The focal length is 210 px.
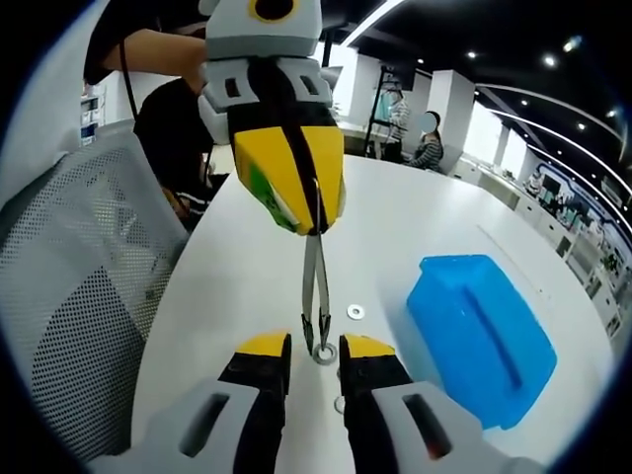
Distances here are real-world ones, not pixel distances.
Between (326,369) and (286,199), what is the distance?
0.407 ft

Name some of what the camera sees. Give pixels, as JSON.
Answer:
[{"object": "blue container", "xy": [483, 337]}, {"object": "grey mesh chair", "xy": [90, 327]}, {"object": "small silver washer", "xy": [325, 352]}]

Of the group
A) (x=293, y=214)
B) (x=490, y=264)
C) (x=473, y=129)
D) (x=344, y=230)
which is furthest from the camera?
(x=473, y=129)

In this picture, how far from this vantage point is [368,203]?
37.6 cm

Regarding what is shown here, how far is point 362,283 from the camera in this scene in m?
0.21

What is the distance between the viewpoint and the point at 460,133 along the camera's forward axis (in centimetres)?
317.2

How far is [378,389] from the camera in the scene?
0.06 meters

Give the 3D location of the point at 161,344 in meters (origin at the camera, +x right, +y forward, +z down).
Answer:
(-0.124, 0.116, 0.082)

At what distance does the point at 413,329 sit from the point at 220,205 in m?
0.31

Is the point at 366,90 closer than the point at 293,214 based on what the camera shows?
No

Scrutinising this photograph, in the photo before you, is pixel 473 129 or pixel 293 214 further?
pixel 473 129

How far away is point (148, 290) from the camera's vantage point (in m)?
0.17

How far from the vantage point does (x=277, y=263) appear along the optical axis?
0.22 metres

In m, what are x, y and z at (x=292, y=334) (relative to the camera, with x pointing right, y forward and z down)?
(-0.019, 0.152, 0.073)

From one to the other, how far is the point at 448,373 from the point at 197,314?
21.5cm

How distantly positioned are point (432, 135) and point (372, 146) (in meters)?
0.70

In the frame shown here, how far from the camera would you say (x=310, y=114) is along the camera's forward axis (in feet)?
0.29

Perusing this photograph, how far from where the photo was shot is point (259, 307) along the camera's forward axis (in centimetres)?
16.8
